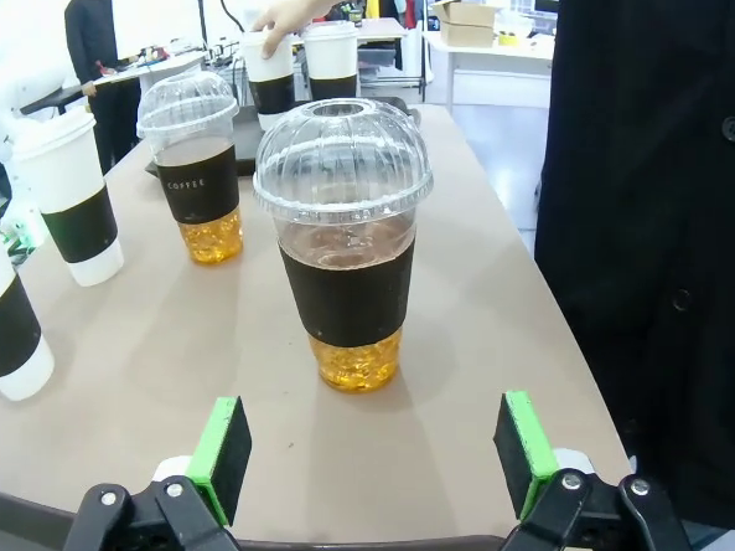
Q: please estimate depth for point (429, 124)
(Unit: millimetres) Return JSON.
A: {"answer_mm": 733}
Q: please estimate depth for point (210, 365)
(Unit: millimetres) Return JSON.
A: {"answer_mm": 316}
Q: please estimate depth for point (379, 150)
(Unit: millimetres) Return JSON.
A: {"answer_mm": 194}
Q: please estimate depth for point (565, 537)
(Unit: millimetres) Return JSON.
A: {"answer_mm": 70}
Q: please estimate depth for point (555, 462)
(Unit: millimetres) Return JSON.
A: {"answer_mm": 96}
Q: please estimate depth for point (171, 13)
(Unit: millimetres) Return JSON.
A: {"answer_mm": 2027}
